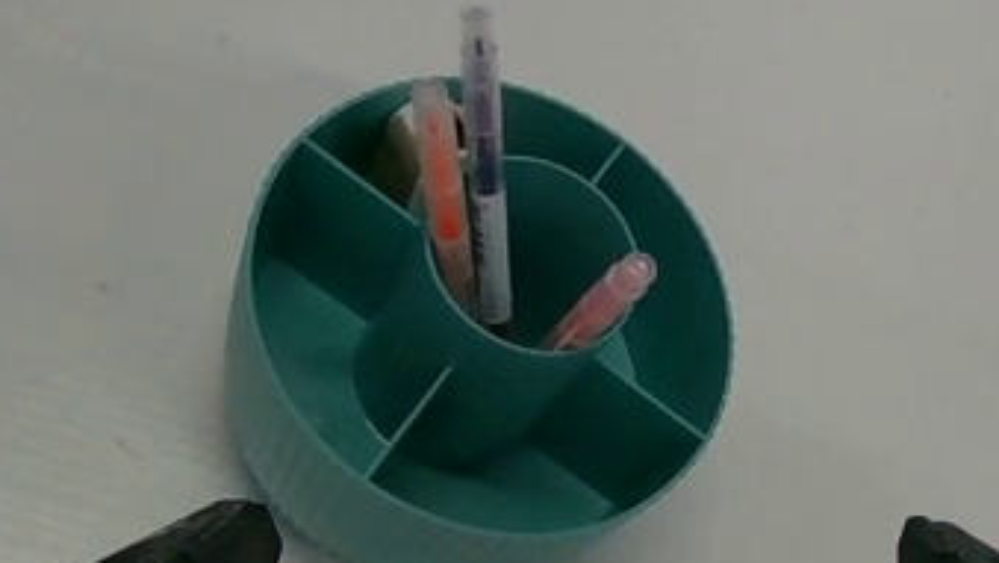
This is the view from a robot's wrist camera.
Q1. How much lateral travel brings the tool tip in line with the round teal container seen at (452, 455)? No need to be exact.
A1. 5 cm left

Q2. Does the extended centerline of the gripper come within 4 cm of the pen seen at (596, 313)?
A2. no

